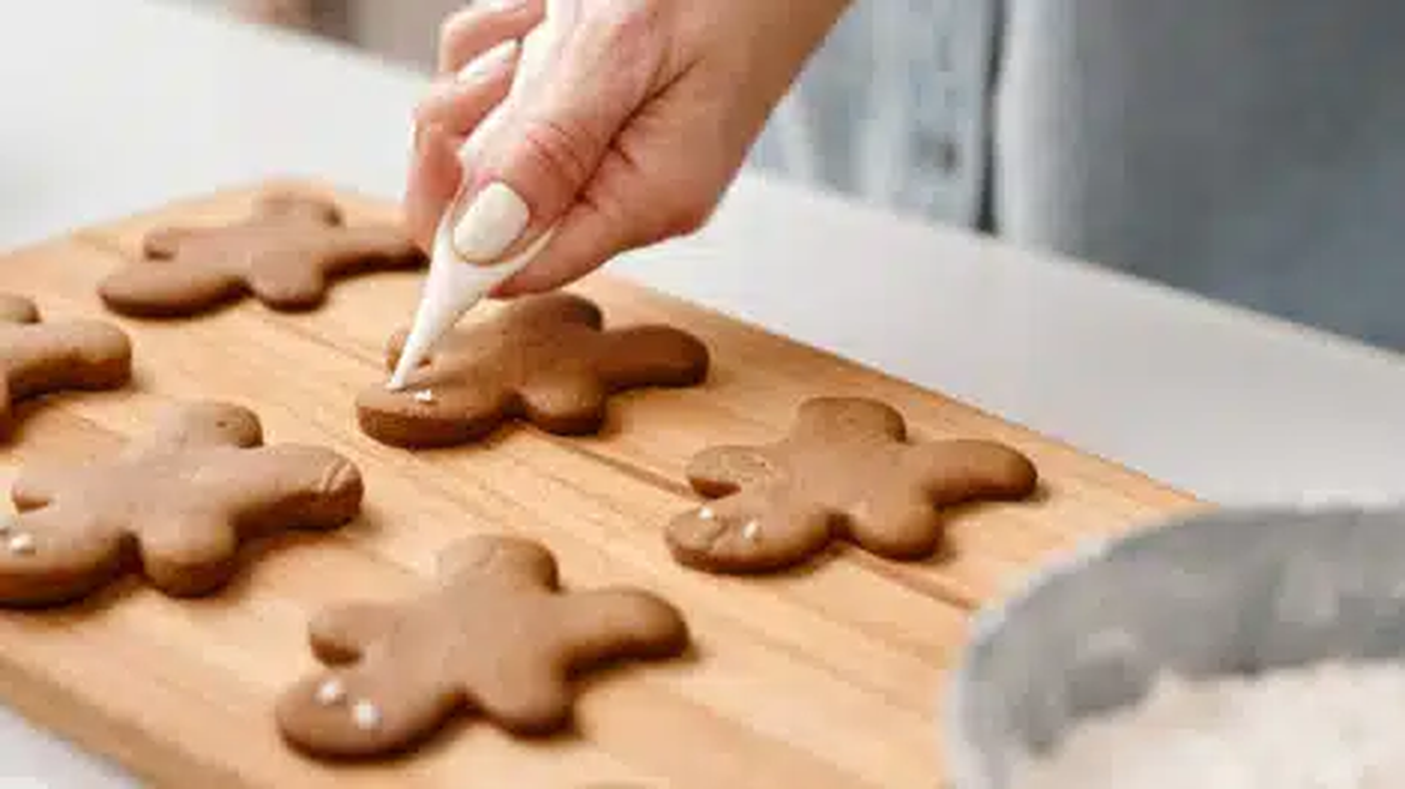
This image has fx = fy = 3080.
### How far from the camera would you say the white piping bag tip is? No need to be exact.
628 mm.

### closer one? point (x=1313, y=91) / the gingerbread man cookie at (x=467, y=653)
The gingerbread man cookie at (x=467, y=653).

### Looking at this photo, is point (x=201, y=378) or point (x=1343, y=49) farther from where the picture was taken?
Point (x=1343, y=49).

